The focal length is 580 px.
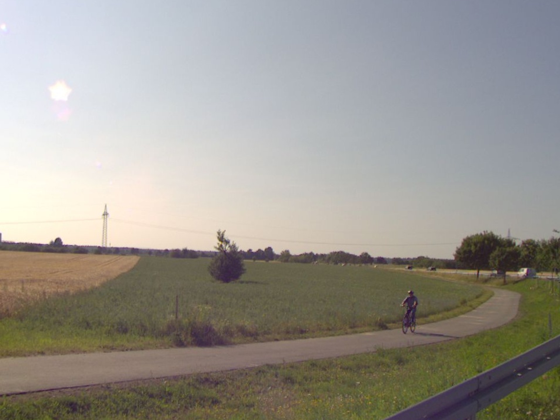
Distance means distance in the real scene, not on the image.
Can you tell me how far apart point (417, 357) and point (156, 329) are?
7206mm

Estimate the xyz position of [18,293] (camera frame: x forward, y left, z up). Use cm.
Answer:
(2246, 1070, -329)

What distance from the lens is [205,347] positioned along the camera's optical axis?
583 inches

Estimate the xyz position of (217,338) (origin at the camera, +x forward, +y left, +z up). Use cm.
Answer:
(1616, 174, -345)

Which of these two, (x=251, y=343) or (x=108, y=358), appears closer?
(x=108, y=358)

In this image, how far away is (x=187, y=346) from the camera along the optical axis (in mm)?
14910

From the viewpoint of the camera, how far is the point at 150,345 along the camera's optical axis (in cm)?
1404

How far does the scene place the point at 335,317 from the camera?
25.3 meters

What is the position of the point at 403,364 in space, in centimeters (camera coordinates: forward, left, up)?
(1513, -299, -370)

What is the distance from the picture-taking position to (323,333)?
2131 cm

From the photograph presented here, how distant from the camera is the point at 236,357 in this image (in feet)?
43.3

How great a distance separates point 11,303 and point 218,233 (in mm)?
57689

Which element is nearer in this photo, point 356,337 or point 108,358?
point 108,358

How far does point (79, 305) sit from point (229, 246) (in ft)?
182

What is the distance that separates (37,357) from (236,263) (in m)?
64.6

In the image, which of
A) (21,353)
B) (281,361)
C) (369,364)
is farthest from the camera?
(369,364)

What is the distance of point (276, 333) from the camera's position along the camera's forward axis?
19.8m

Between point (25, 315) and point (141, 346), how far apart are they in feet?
17.6

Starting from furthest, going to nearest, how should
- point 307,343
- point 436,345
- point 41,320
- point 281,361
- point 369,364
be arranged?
point 436,345
point 307,343
point 41,320
point 369,364
point 281,361

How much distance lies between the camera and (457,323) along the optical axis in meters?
31.8

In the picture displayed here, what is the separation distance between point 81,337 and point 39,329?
165cm

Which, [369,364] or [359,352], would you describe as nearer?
[369,364]

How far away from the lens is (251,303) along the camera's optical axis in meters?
31.5
